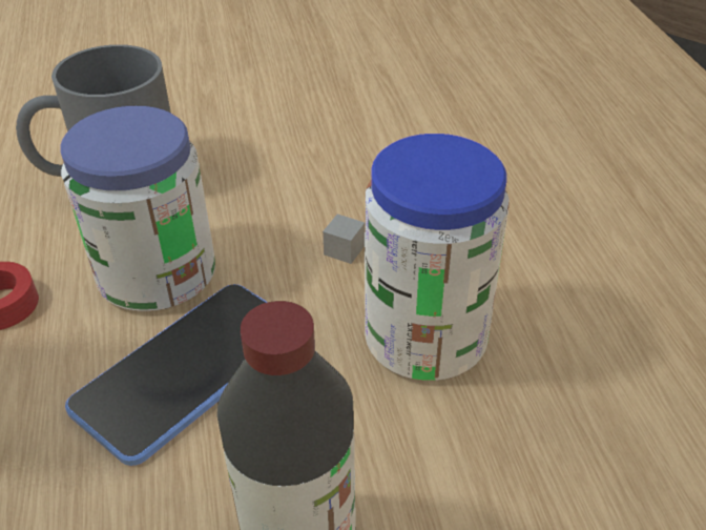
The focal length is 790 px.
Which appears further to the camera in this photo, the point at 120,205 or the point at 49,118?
the point at 49,118

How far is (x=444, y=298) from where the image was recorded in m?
0.467

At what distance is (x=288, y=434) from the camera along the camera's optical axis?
1.104 feet

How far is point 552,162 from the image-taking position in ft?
2.327

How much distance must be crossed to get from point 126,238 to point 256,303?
10.1 centimetres

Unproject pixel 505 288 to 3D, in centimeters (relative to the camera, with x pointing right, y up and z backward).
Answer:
(11.5, -1.8, -58.9)

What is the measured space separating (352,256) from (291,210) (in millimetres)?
82

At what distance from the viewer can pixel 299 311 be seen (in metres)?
0.333

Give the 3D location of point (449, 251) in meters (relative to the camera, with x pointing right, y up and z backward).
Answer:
(0.054, 0.007, -0.442)

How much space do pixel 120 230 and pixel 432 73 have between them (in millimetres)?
428

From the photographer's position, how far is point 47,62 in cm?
84.5

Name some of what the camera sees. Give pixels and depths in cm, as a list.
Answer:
- bottle (288, 427): 33.6 cm
- block (344, 239): 59.7 cm
- jar (139, 206): 50.8 cm

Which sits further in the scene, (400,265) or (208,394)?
(208,394)

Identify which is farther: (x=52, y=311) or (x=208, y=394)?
(x=52, y=311)

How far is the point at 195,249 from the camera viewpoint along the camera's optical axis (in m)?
0.558

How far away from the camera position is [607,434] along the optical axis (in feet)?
1.611

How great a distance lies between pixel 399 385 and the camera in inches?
20.58

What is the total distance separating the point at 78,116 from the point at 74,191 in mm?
117
